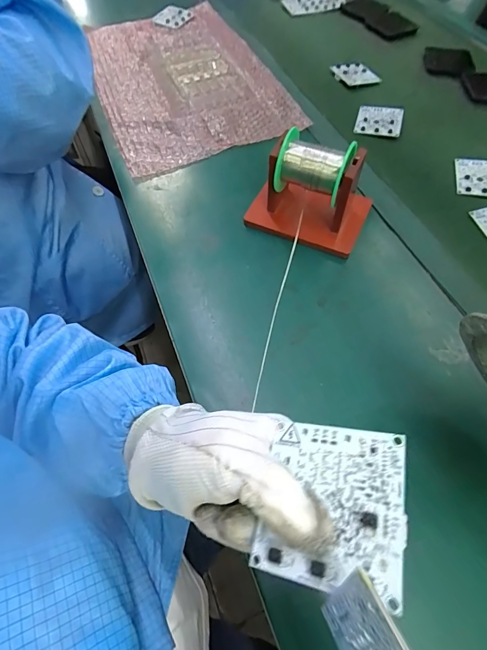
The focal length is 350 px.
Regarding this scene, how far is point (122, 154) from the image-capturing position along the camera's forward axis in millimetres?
521

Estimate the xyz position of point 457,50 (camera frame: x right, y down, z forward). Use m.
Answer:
(0.408, -0.523, 0.674)

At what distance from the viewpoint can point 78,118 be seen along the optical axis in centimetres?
45.0

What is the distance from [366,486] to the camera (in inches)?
6.54

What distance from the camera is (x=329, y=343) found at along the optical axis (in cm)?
37.2

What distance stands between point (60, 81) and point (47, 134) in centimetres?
6.1

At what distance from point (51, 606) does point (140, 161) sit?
1.675 feet

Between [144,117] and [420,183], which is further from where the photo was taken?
[144,117]

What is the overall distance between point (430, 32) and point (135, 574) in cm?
99.8

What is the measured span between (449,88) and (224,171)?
1.439ft

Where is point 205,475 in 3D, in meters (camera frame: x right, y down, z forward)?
(-0.019, 0.076, 0.178)

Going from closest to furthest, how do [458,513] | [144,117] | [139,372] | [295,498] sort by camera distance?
[295,498], [139,372], [458,513], [144,117]

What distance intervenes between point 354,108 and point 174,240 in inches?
15.34

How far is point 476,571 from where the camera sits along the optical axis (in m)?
0.269

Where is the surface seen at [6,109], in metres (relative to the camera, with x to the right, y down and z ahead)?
(-0.257, -0.233, 0.383)

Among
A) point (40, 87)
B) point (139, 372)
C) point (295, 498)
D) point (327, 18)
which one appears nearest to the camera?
point (295, 498)

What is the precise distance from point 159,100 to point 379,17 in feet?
1.704

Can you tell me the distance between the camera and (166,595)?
1.061 feet

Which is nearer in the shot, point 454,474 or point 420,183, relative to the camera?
point 454,474

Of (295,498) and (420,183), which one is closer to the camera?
(295,498)

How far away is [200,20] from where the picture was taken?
2.330 feet

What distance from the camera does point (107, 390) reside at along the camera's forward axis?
23.6 centimetres

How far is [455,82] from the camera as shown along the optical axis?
0.619m
